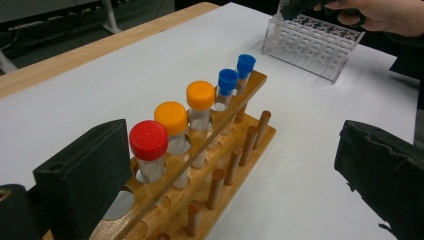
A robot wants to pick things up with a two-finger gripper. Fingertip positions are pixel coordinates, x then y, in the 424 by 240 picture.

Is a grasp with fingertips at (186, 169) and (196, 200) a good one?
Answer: No

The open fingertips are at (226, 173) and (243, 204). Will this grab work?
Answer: No

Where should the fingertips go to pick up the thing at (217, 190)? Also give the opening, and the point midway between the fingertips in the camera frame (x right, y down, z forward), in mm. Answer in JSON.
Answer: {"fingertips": [[197, 194], [236, 192]], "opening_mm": 34, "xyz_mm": [4, 64, 190]}

